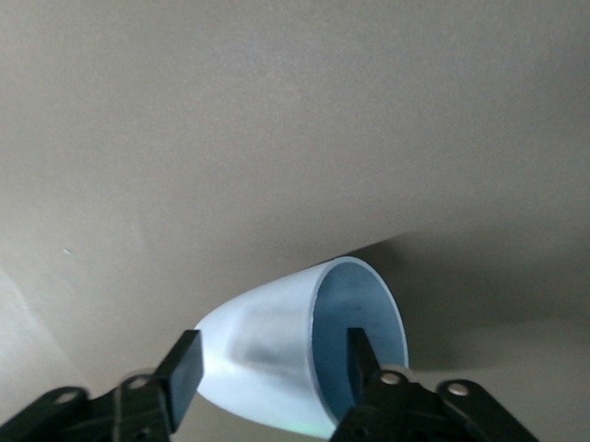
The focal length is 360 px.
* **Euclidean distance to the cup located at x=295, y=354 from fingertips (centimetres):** 3.4
